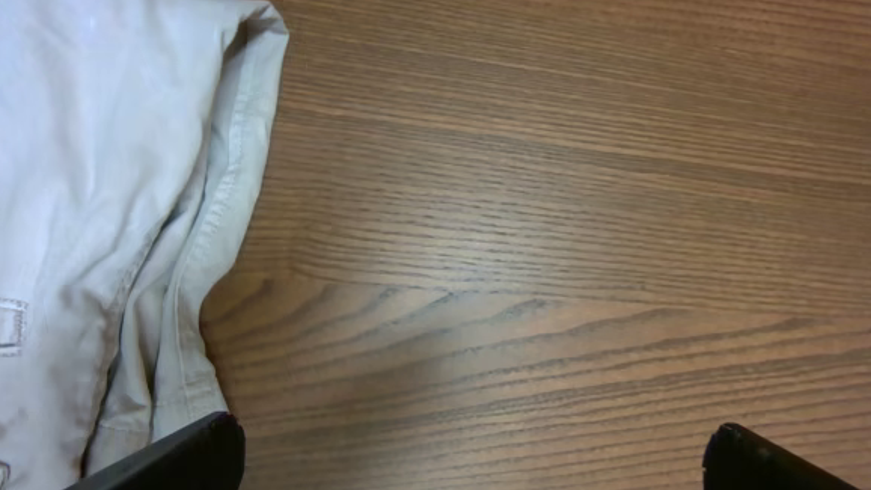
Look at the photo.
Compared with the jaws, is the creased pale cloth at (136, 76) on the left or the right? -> left
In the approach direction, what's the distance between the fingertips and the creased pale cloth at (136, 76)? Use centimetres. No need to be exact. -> about 14 centimetres
